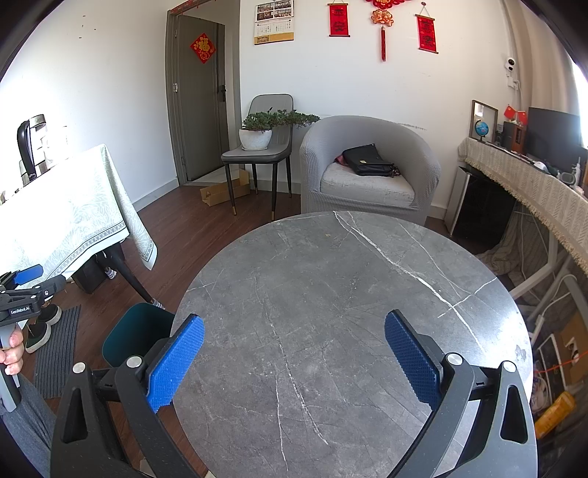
Query: depth of the grey armchair at (x=368, y=173)
Result: 1.14 m
Query: Are the camera and the surface at (x=136, y=301) more than 2 m apart?
Result: no
Query: Camera-to-bare grey marble table at (x=349, y=294) range?
Result: 0.26 m
Query: how much behind the surface at (x=348, y=152) is the surface at (x=235, y=139)
Result: 1.40 m
Query: Checking: how far is the chair at (x=265, y=147) from my camera right now?
Result: 1.41 m
Query: Give the depth of the surface at (x=279, y=210) relative to the camera.
Result: 1.59 m
